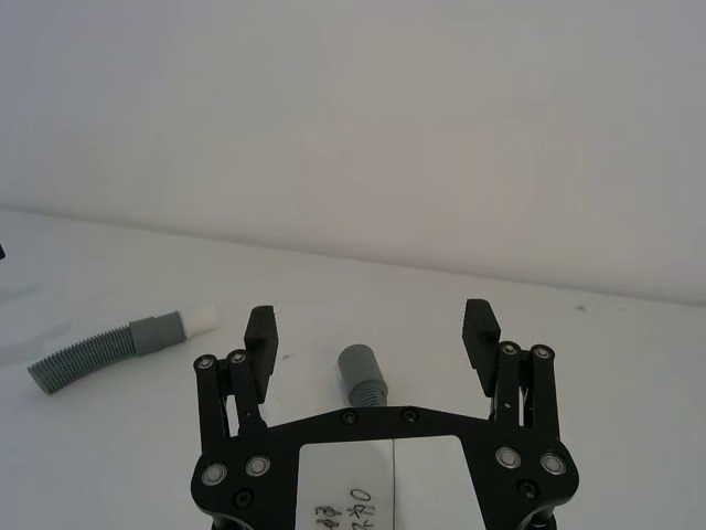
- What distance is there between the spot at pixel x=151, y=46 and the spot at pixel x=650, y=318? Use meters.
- Somewhere around 0.486 m.
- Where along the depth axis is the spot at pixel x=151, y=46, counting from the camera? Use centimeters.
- Close to 38.1 cm.
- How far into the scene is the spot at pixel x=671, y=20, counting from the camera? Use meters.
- 0.285 m or so.
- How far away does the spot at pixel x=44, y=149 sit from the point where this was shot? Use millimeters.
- Depth: 472 mm.
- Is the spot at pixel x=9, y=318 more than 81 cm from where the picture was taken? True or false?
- False
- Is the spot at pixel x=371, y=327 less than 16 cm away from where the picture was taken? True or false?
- False
